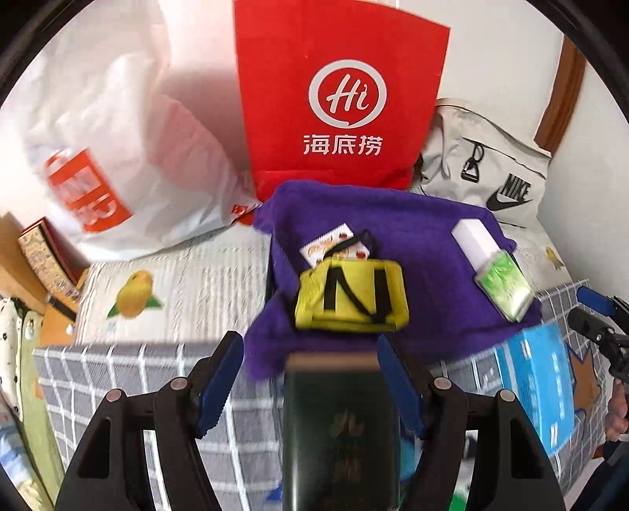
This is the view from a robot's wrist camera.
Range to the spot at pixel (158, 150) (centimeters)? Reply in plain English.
The spot at pixel (158, 150) sits about 15.3 cm away.
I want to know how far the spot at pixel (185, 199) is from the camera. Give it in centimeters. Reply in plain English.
I'd say 21.7 cm.
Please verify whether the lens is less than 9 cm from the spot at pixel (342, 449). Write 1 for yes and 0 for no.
0
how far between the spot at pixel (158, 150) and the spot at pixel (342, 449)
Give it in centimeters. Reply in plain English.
Roughly 26.0 cm.
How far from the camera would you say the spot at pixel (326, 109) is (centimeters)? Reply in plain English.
It's 21.5 cm away.
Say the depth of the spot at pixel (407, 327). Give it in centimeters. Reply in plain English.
It's 22.6 cm away.
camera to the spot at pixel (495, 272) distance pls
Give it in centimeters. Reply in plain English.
Its depth is about 22.0 cm.
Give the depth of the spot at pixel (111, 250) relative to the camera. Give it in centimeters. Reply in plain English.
Roughly 22.9 cm from the viewpoint.
